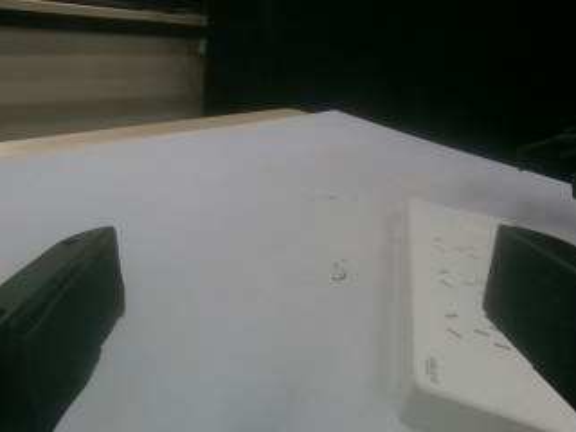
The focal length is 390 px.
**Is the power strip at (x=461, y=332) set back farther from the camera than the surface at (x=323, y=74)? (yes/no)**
no

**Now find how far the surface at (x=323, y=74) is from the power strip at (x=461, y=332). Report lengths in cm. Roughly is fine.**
approx 97 centimetres

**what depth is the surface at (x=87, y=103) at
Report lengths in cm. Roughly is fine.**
Depth: 138 centimetres.

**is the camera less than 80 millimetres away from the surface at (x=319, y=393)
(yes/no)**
no

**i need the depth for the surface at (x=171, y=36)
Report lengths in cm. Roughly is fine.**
I'd say 143 centimetres.

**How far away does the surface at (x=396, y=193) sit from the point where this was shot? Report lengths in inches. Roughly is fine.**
17 inches, roughly.

